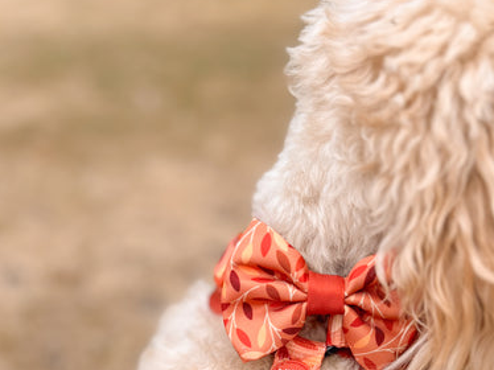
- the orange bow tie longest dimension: 118 mm
